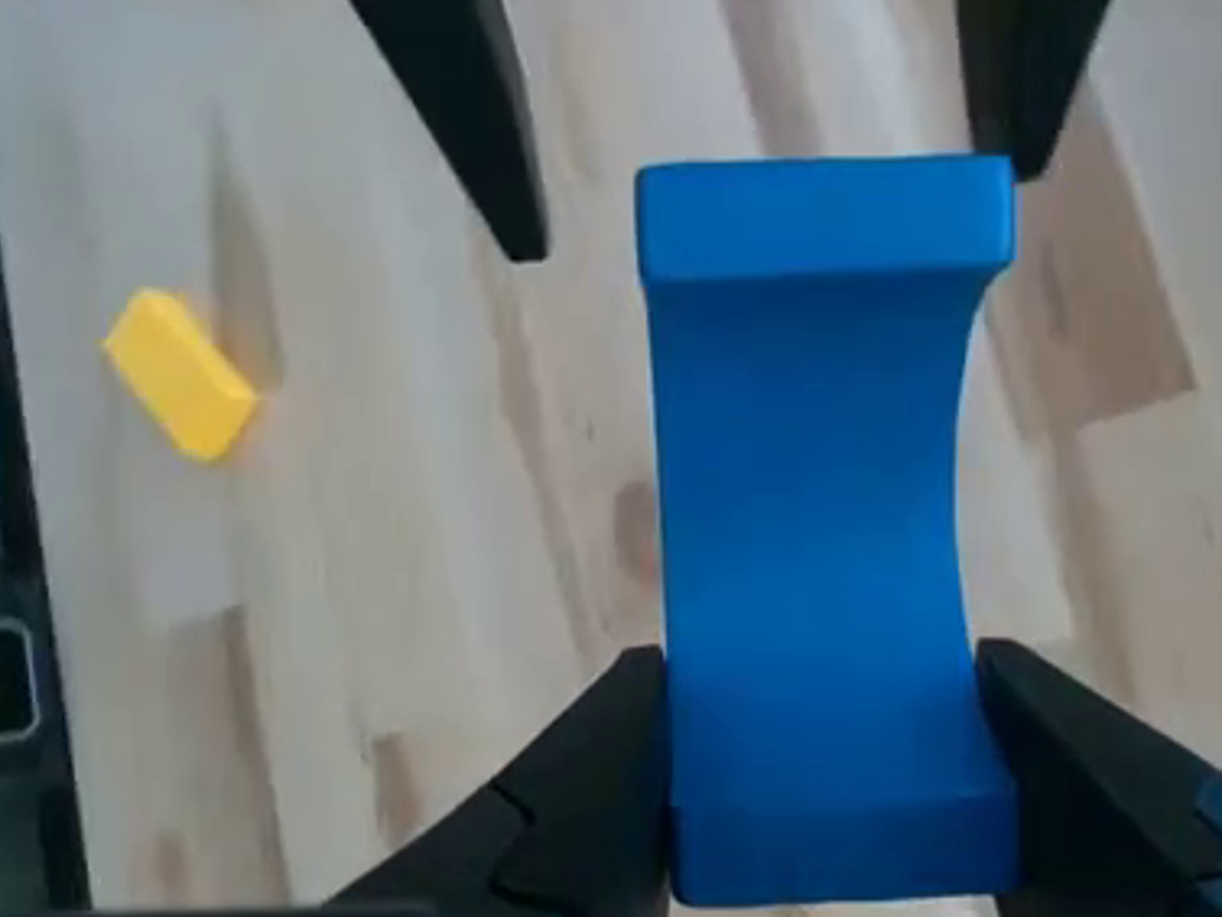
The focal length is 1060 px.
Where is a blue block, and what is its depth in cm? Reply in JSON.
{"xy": [817, 261], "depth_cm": 8.7}
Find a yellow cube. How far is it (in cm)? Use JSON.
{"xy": [196, 395], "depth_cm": 36.1}
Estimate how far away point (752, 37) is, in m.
0.31
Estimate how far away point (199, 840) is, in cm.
36.4
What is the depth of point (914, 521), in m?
0.10
